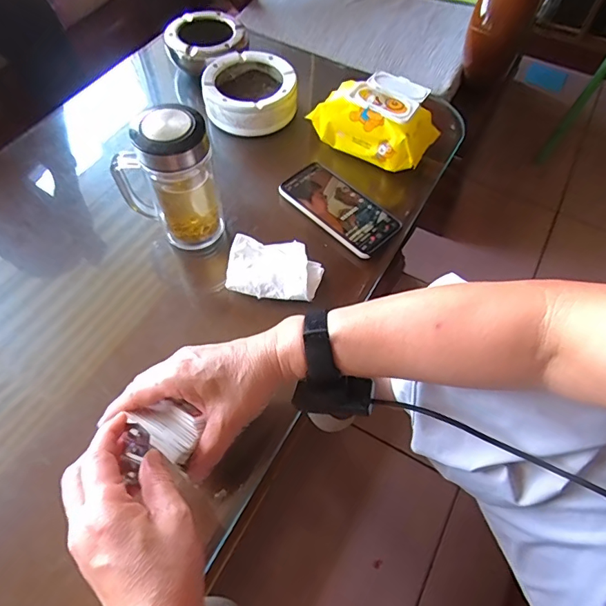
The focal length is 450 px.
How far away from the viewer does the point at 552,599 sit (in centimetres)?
40.8

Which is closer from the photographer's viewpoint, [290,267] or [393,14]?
[290,267]

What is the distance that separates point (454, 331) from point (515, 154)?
1163mm

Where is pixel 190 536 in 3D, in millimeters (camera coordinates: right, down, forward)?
(-72, 150, 290)

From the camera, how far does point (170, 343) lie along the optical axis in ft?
1.70

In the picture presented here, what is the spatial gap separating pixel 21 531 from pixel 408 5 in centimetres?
124.2

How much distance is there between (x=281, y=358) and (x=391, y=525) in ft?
2.83

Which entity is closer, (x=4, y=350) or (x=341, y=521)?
(x=4, y=350)

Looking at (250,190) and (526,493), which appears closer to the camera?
(526,493)

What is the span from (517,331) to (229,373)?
0.21 meters

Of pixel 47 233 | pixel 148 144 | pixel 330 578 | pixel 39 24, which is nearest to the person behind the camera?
pixel 148 144

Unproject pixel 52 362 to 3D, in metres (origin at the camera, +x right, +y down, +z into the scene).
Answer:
(-0.271, 0.065, 0.489)

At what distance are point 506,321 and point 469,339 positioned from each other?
0.089 feet

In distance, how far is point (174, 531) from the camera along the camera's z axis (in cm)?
28.5

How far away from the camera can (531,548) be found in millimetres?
412

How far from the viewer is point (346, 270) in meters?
0.57

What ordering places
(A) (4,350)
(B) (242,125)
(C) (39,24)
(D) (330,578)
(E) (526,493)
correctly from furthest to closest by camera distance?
1. (D) (330,578)
2. (C) (39,24)
3. (B) (242,125)
4. (A) (4,350)
5. (E) (526,493)

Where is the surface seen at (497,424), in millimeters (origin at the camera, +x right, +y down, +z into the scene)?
(166, 104, 385)

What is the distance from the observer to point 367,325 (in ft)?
1.15

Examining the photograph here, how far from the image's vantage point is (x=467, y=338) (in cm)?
32.4

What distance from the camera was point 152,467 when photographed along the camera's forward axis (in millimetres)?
328

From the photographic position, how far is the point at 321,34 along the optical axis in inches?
39.95

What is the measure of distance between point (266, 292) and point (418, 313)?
8.92 inches
